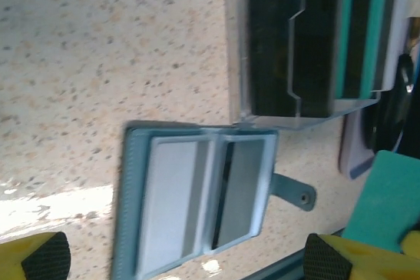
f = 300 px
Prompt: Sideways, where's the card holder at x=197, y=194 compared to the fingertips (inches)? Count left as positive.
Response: -0.3

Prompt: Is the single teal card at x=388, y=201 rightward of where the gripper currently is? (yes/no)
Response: yes

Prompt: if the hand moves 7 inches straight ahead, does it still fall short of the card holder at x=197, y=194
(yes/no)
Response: no

